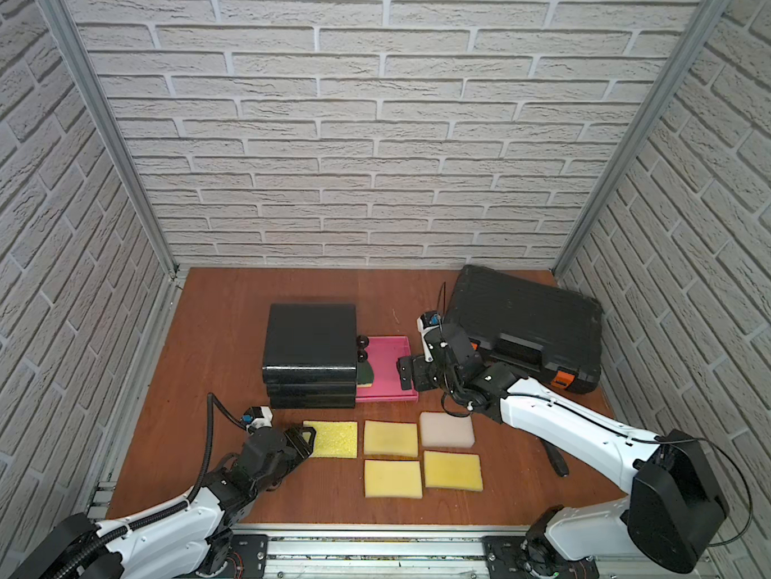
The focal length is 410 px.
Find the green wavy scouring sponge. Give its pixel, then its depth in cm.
(365, 378), 96.6 cm
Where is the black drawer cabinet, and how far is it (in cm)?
(310, 351), 83.5 cm
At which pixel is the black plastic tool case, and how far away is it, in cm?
(553, 334), 100.1 cm
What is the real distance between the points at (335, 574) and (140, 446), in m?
0.494
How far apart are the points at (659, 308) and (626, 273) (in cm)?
13.5
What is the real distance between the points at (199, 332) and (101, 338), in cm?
23.1
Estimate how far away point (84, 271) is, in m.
0.854
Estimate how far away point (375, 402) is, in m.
0.953
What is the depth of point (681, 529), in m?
0.421
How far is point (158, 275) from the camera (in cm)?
121.7
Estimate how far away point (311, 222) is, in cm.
116.7
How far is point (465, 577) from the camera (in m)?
0.743
